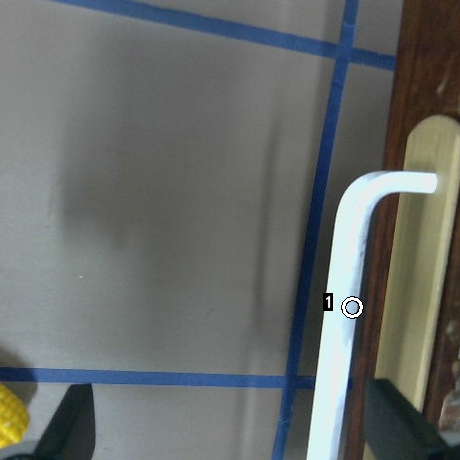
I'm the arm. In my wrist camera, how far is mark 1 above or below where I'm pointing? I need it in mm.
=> 27 millimeters up.
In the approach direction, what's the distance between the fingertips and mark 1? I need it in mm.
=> 14 millimeters.
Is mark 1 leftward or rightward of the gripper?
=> Right.
